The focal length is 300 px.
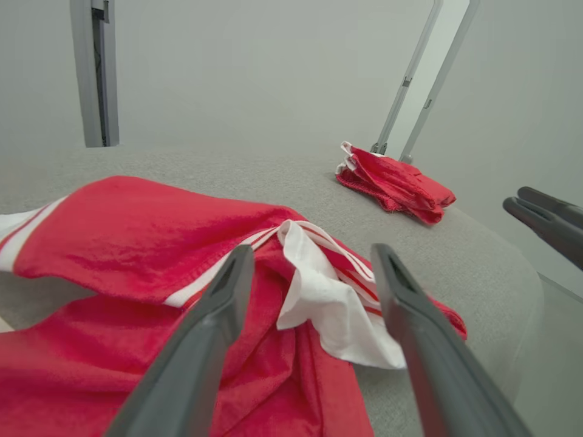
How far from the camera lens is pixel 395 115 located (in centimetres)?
108.1

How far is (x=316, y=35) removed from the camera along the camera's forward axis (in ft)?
2.330

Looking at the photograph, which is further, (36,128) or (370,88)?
(370,88)

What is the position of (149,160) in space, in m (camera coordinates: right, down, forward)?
(-0.156, -0.064, 0.338)

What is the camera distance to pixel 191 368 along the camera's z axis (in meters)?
0.066

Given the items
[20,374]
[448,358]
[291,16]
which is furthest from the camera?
[291,16]

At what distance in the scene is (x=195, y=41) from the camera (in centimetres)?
55.4

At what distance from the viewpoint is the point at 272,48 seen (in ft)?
2.163

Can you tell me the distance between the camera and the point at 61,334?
0.150 m

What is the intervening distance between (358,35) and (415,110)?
0.383 meters

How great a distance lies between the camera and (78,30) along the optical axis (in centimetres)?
44.5

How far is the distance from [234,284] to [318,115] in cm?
84.4

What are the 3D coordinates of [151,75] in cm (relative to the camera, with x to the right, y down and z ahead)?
(-25.1, -25.7, 54.3)

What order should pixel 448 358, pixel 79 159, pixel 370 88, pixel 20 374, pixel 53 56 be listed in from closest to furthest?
pixel 448 358
pixel 20 374
pixel 79 159
pixel 53 56
pixel 370 88

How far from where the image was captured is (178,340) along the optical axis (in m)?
0.071

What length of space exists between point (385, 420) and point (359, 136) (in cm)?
98.2

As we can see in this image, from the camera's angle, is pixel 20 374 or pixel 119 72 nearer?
pixel 20 374

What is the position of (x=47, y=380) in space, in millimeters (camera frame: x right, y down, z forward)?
(-104, 69, 131)

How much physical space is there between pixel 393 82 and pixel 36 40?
93.0cm

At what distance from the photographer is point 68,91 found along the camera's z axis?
1.575 feet

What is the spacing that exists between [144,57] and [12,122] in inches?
8.68

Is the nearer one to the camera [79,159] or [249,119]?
[79,159]
